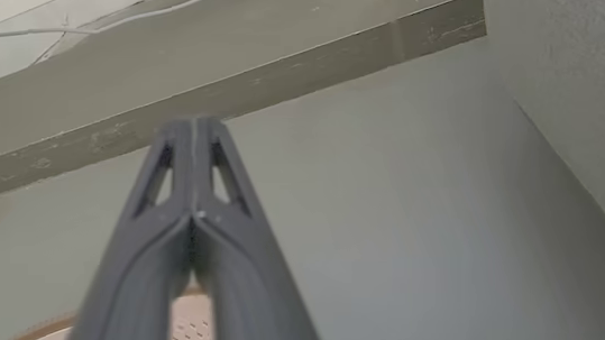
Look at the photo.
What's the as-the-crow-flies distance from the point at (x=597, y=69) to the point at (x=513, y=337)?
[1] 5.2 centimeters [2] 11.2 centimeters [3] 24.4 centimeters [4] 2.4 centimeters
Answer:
3
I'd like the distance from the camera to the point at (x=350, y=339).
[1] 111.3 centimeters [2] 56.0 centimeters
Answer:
2
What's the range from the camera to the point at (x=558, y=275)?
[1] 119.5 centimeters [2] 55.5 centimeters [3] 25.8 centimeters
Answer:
2
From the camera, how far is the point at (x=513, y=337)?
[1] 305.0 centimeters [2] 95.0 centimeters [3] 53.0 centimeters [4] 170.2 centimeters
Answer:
3
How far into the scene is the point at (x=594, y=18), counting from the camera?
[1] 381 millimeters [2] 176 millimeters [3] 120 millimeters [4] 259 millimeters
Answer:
1
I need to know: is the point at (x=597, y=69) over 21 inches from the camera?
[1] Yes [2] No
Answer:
2
